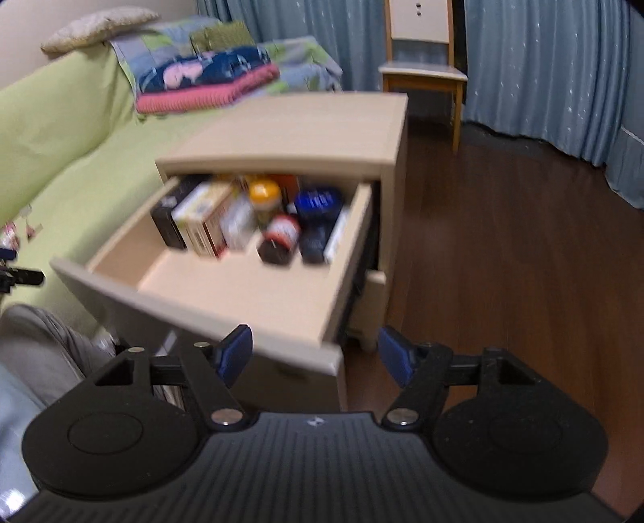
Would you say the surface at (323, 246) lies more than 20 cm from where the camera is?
yes
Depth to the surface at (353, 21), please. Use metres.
1.194
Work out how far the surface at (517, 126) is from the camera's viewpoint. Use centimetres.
138.1
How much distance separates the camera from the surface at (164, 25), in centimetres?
88.5
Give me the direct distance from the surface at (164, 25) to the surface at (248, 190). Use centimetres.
114.9
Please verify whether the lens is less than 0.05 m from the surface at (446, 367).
no
